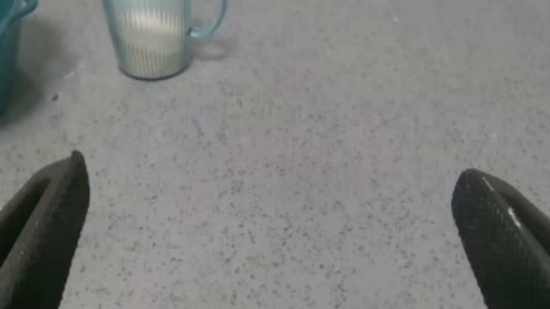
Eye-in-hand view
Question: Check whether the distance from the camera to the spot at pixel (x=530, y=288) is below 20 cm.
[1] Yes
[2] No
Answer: [1] Yes

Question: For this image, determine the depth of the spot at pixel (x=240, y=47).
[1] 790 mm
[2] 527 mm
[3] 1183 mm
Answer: [2] 527 mm

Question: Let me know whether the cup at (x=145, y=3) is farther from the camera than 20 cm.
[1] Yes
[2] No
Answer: [1] Yes

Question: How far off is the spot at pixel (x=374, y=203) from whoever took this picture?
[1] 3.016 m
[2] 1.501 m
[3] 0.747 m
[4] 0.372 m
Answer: [4] 0.372 m

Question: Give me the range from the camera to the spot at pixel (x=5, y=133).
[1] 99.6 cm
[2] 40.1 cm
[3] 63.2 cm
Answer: [2] 40.1 cm

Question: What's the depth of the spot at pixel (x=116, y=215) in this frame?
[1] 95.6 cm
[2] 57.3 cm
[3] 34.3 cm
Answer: [3] 34.3 cm

